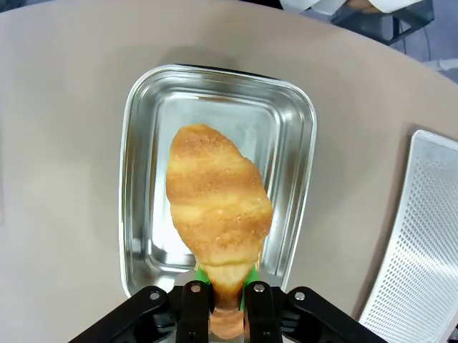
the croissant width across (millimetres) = 44
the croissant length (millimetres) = 73
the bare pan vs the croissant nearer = croissant
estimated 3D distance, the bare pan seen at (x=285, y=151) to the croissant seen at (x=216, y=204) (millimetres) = 116
